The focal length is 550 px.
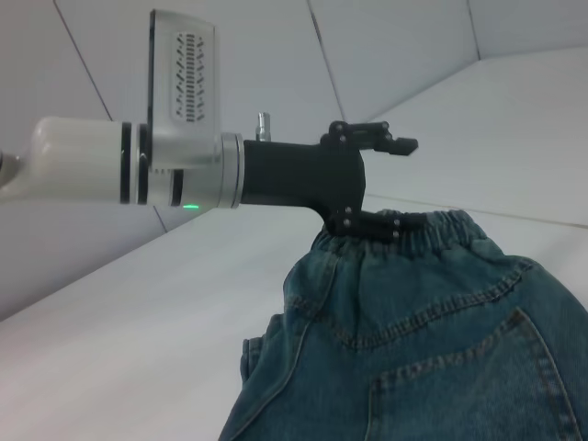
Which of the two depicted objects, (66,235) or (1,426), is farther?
(66,235)

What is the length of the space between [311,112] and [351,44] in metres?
0.149

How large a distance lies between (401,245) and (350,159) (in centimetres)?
8.3

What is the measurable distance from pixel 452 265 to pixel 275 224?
391 millimetres

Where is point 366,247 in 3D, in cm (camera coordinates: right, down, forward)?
(5.3, 2.1, 44.7)

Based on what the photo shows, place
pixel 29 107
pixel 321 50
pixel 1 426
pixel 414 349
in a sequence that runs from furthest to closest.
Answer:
pixel 321 50 > pixel 29 107 > pixel 1 426 > pixel 414 349

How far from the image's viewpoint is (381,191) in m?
0.759

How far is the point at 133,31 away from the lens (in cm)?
84.7

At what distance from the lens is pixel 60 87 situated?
81.1 centimetres

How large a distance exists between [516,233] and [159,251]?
1.756ft

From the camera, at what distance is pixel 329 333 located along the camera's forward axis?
41.2 centimetres

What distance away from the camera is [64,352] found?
65.3 centimetres

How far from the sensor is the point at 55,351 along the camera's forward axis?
2.182ft

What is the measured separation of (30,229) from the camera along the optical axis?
2.737 feet

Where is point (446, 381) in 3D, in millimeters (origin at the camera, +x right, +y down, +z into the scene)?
(96, 105, 366)

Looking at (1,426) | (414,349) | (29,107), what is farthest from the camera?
(29,107)

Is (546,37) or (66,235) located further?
(546,37)

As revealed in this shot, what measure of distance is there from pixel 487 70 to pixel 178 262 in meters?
0.728

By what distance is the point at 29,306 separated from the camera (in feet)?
2.783

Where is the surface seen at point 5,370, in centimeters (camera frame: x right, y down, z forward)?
(-34.9, 17.7, 66.5)

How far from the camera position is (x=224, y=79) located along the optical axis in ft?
3.078

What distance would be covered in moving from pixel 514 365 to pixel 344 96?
784 millimetres

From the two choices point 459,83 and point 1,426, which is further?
point 459,83
